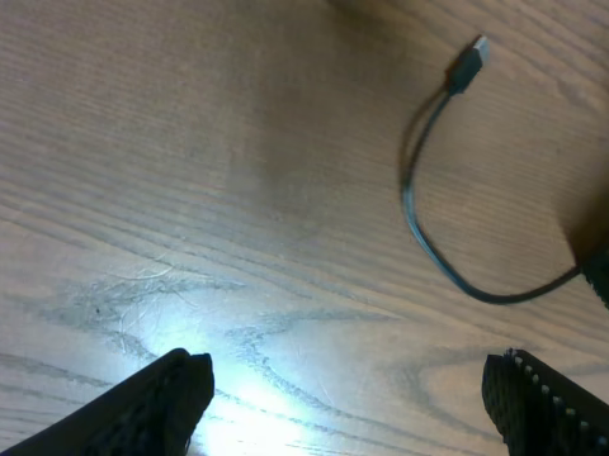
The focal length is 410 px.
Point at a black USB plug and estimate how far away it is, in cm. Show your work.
Position in the image: (464, 69)
Endpoints: (446, 92), (486, 41)
Span in the image = sqrt((486 - 446)^2 + (92 - 41)^2) = 65 px
True span ≈ 4.6 cm
Distance = focal length * true span / span in the image = 410 * 4.6 / 65 = 29.0 cm
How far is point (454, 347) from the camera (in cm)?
29.2
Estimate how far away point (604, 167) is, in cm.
30.9
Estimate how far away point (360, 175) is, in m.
0.268
